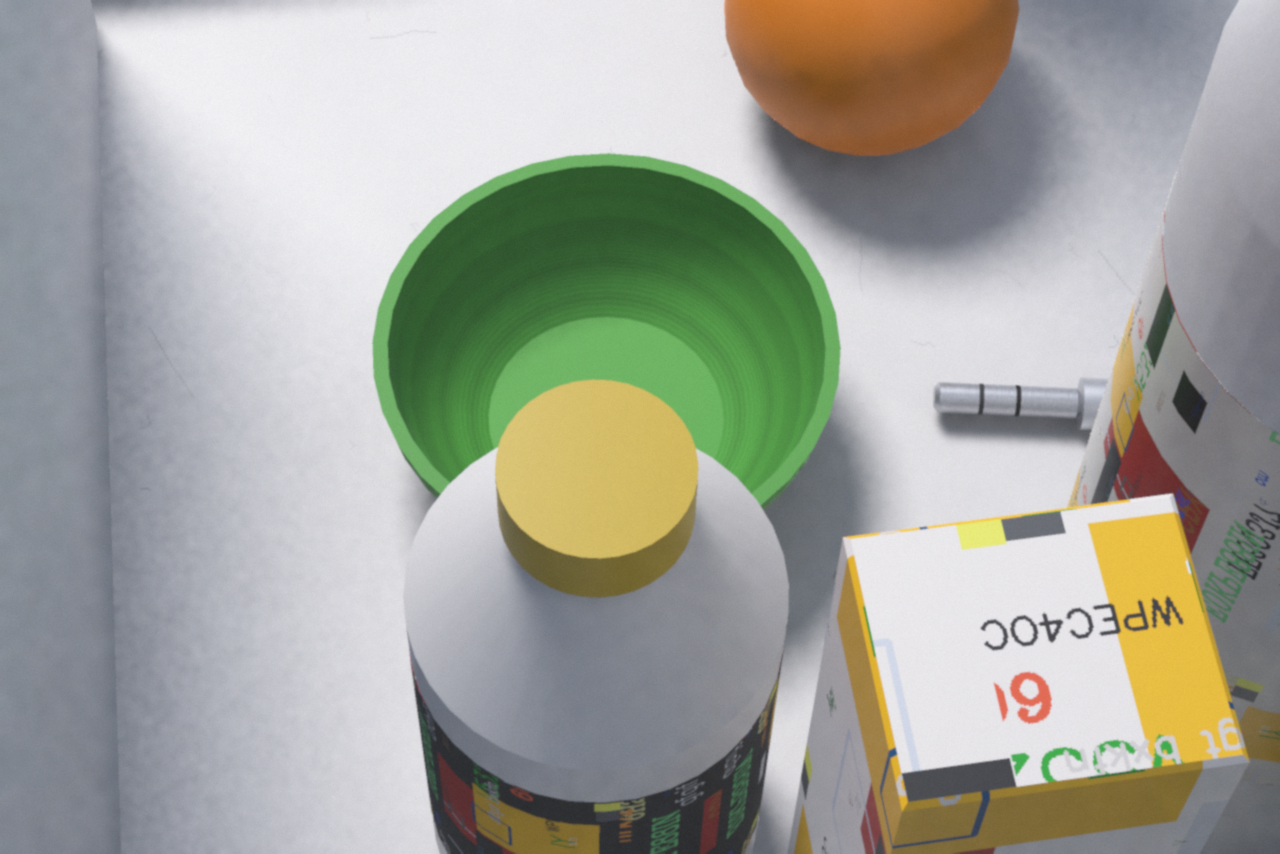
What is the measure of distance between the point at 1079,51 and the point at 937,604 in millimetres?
293

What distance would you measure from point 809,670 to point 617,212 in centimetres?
10.3

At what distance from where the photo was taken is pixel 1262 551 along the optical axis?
1.349 ft

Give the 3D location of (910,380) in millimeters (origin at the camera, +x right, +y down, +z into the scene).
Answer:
(56, -10, 564)

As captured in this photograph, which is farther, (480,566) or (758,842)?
(758,842)

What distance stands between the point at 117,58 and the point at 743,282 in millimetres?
154

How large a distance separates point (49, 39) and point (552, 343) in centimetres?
11.9

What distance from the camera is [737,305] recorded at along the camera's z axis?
557 mm

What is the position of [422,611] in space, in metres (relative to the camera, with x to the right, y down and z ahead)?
(-0.034, 0.029, 0.427)

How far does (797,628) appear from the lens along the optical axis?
1.756 feet

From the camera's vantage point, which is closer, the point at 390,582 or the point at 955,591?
the point at 955,591

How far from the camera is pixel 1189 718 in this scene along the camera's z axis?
1.093 feet

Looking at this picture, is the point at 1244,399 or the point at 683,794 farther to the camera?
the point at 683,794

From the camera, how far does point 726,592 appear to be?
16.49 inches

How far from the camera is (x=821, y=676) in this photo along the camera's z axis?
1.248 feet

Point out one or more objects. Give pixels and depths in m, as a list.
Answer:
- bottle (596, 637): 0.409 m

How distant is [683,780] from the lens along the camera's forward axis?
0.432 meters

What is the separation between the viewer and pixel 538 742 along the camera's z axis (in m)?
0.418
